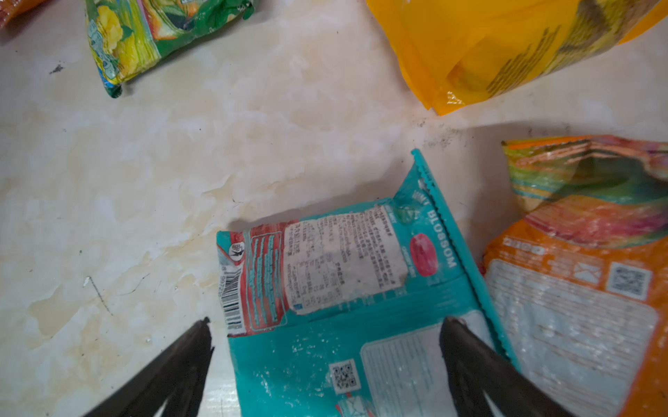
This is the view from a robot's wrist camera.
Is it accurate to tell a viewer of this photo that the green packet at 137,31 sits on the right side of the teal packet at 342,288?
no
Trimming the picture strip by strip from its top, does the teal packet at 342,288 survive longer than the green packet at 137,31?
yes
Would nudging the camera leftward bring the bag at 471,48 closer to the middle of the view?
no
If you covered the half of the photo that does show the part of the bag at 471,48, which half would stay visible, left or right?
left
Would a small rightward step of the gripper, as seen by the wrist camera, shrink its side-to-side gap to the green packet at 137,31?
no
